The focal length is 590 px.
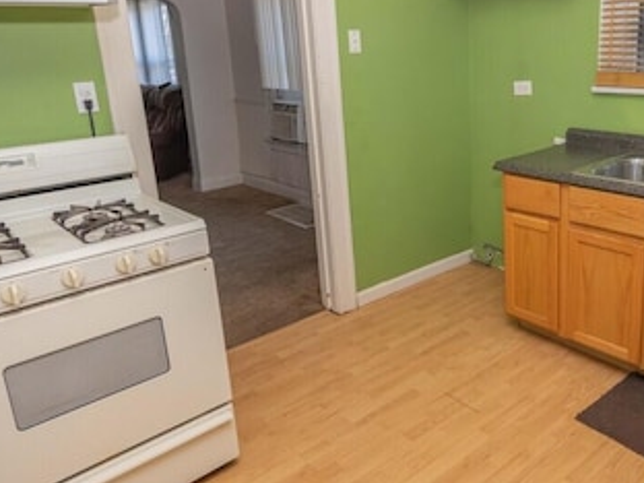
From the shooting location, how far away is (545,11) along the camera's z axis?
112 inches

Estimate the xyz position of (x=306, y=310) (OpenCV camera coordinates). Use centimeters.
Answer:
(-5, 37, 337)

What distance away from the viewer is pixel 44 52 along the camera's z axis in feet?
7.49

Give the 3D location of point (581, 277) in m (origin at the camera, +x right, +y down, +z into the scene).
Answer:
(1.12, 0.16, 2.39)

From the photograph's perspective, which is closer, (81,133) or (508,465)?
(508,465)

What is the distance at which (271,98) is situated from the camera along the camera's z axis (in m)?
5.54

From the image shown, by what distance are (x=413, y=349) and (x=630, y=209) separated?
4.01ft

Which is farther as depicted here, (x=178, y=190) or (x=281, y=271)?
(x=178, y=190)

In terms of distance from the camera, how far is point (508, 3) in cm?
302

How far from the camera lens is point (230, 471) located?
7.39ft

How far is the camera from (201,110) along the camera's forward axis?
6.03 metres

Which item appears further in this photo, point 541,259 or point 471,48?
point 471,48

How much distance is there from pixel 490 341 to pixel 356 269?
854 millimetres

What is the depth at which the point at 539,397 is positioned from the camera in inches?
92.3

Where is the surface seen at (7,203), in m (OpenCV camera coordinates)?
(-1.00, -0.14, 2.24)

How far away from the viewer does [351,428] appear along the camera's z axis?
2373 millimetres

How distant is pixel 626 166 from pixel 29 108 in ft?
7.82

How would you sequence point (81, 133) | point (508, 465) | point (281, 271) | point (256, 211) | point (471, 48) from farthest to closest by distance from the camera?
point (256, 211)
point (281, 271)
point (471, 48)
point (81, 133)
point (508, 465)

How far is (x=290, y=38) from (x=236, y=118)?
1452 millimetres

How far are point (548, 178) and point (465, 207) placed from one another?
1279 millimetres

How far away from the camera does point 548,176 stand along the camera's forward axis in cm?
237

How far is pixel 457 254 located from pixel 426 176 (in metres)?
0.61

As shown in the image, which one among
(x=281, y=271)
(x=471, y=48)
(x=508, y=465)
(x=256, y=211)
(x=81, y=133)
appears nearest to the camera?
(x=508, y=465)
